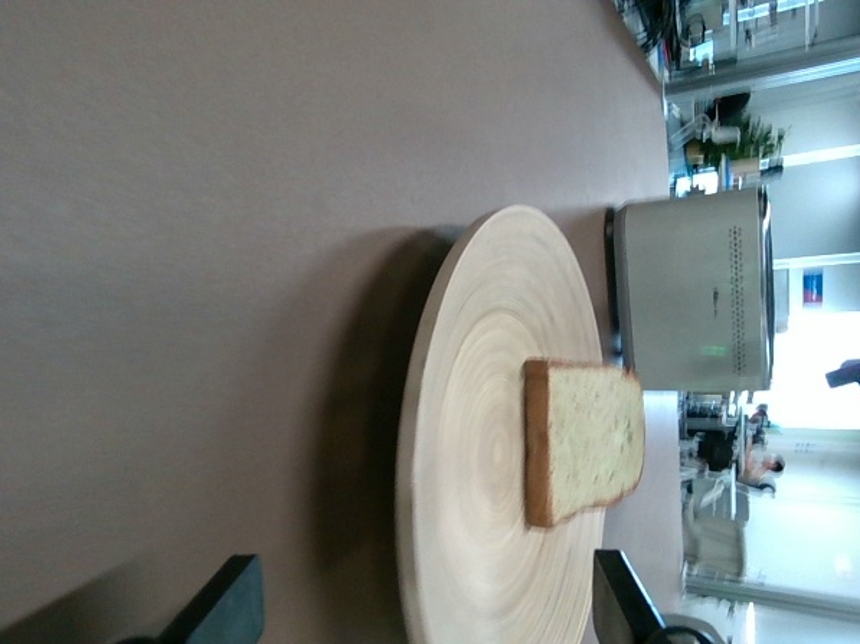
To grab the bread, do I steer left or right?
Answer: Right.
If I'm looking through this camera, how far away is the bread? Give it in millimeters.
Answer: 401 mm.
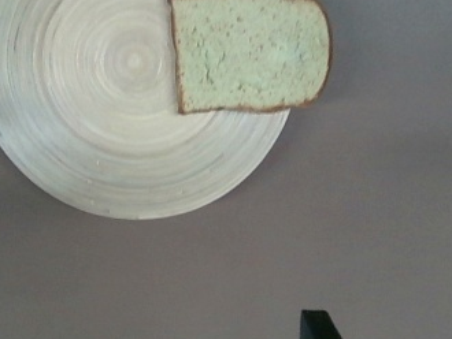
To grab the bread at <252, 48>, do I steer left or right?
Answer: Right.
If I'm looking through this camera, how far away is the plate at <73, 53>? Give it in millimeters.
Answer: 518 mm.
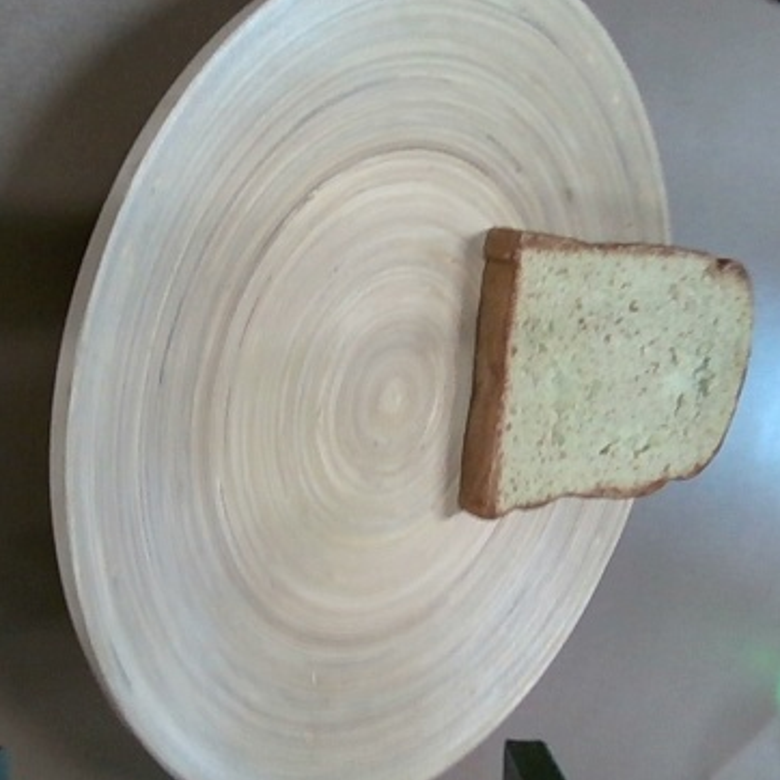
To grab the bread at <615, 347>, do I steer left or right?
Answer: Right.
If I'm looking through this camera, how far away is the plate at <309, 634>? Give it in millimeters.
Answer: 301 mm.
